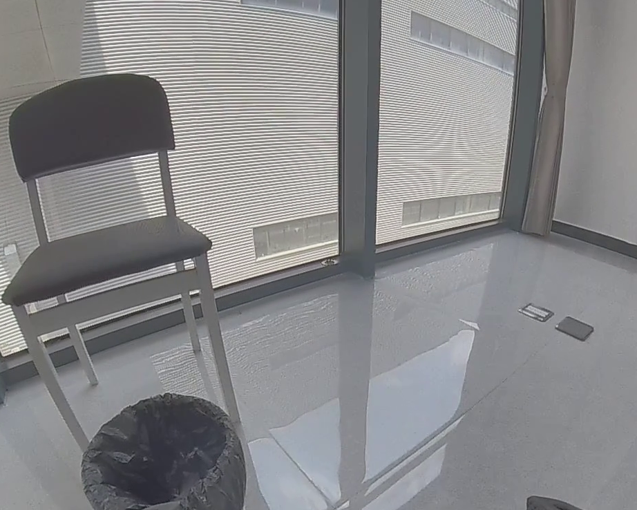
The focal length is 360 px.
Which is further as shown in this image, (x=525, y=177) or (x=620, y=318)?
(x=525, y=177)

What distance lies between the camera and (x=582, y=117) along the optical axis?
206.3 cm

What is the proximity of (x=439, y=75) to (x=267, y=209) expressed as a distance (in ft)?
3.875

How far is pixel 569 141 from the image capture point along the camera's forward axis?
7.115 feet

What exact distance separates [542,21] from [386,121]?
146.7 cm

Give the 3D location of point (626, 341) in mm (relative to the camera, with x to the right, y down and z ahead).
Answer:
(1141, 269, 1013)

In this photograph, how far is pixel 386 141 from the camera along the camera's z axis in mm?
1680

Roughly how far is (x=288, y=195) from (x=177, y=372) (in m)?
0.814

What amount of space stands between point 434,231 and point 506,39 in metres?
1.387

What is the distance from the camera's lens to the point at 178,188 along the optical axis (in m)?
1.219

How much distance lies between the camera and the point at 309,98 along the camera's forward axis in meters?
1.420

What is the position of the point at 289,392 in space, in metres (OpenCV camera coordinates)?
(-0.079, 0.352, 0.883)

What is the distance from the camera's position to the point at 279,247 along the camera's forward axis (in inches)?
59.15

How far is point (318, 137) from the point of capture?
4.863 feet

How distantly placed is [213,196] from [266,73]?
49.5cm

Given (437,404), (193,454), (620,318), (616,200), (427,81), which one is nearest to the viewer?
(193,454)

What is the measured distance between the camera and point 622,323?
113.7cm

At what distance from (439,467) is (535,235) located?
2.179 metres

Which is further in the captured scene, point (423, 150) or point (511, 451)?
point (423, 150)

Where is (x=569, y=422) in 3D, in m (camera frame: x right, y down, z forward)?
(0.626, 0.394, 0.692)

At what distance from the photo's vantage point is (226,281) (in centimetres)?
139.6

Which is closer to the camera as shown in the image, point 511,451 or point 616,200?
point 511,451

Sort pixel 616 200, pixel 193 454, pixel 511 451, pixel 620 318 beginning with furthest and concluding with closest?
pixel 616 200 → pixel 620 318 → pixel 511 451 → pixel 193 454
